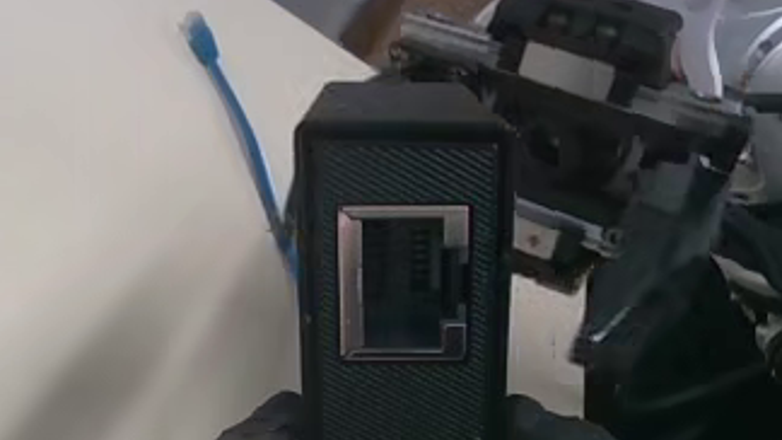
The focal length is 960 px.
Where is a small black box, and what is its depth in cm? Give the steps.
Location: (401, 163)
Endpoints: (302, 378), (503, 378)
Apparent size = 503 - 302 = 201 px
Real size ≈ 1.9 cm
Distance = focal length * real size / apparent size = 960 * 1.9 / 201 = 9.1 cm
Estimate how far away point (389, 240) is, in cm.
9.1
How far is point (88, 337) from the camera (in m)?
0.302
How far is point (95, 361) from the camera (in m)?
0.296
